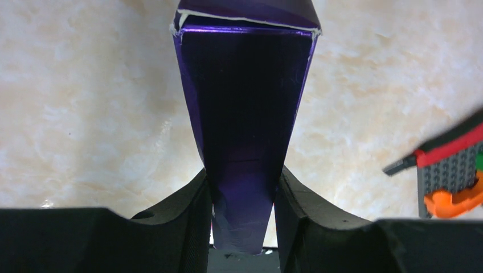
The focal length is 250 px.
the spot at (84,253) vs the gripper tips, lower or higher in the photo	lower
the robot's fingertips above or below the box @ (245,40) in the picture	below
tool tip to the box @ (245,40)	3.7 in
